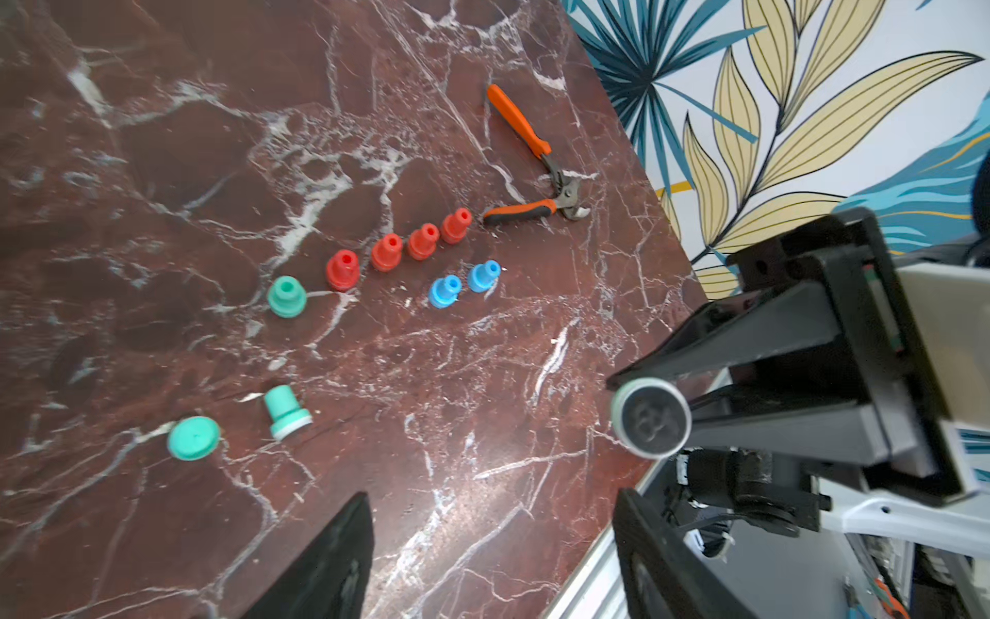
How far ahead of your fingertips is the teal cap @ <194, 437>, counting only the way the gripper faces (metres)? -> 0.113m.
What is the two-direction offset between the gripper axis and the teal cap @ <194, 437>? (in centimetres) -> 20.7cm left; 9.4cm down.
